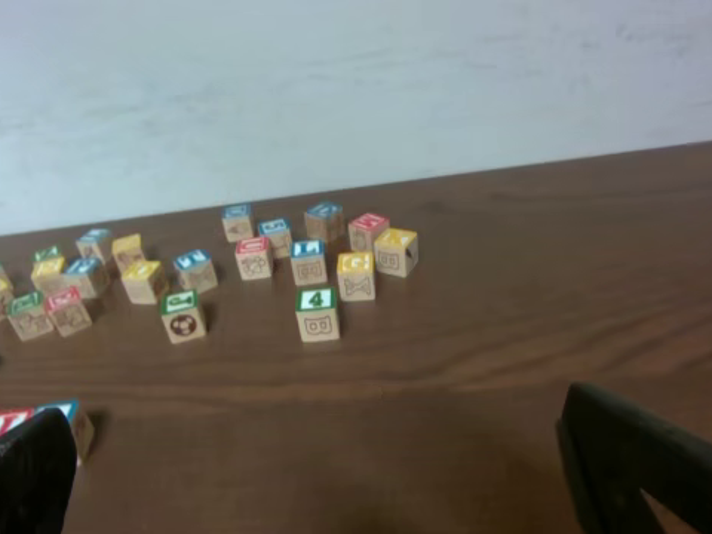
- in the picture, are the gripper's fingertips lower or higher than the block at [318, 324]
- In the picture, the gripper's fingertips appear lower than the block at [318, 324].
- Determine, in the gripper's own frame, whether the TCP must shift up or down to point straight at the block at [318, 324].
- You'd move down.
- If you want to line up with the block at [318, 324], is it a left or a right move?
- Right, that's it.
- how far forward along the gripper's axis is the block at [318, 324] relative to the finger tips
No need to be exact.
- I'd say 25 centimeters.
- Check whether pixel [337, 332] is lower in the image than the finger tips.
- No.
